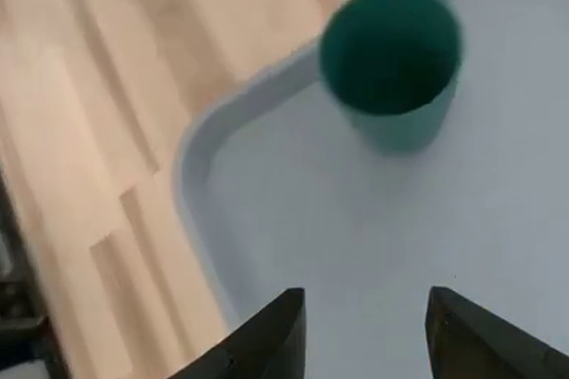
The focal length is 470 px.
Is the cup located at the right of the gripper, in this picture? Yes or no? Yes.
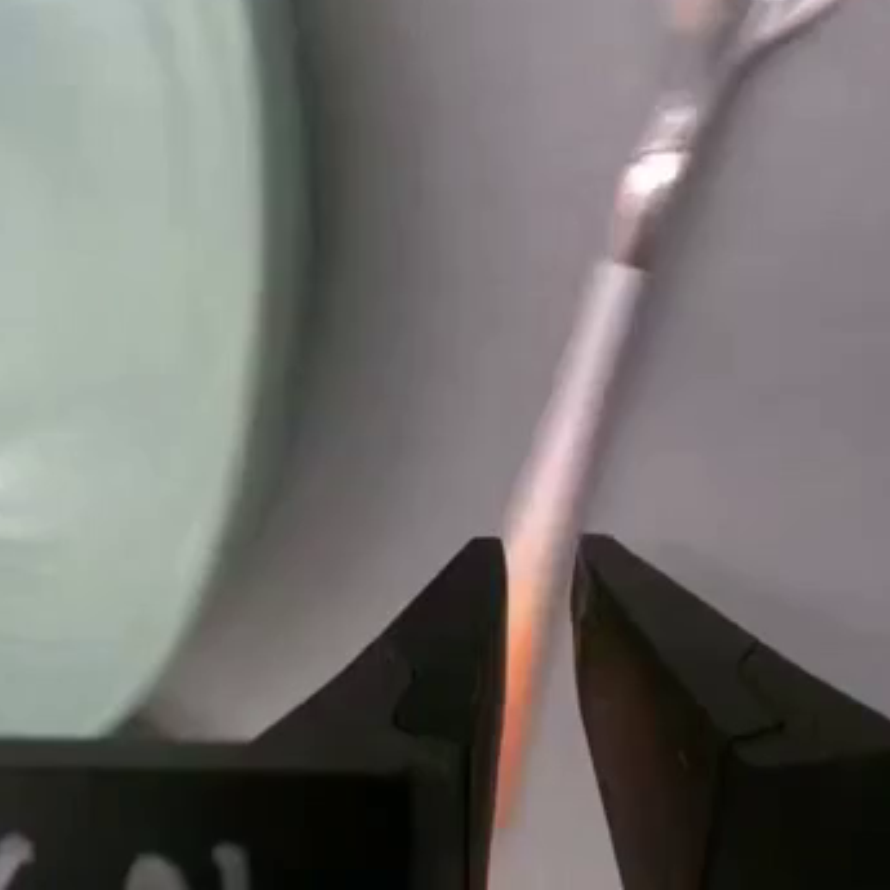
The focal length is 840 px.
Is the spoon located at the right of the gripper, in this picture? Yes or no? Yes.
